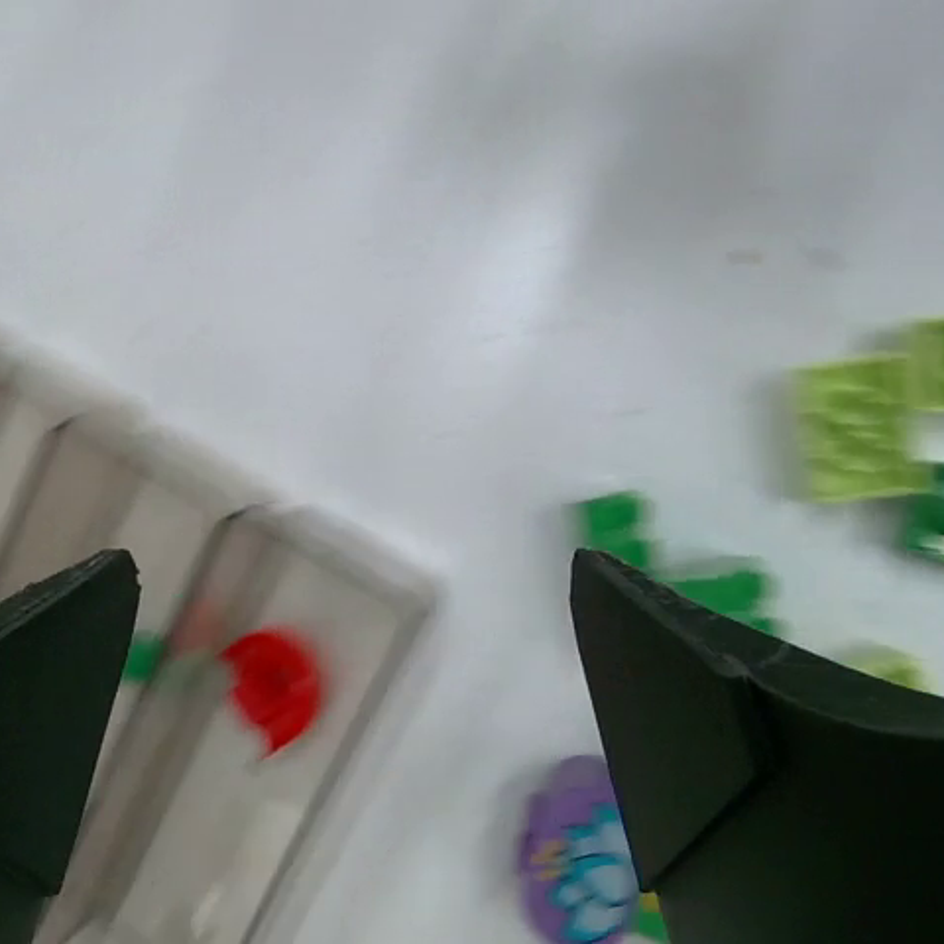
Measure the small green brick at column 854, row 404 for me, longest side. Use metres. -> 0.046 metres
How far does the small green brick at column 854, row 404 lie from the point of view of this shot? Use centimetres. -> 25.7 centimetres
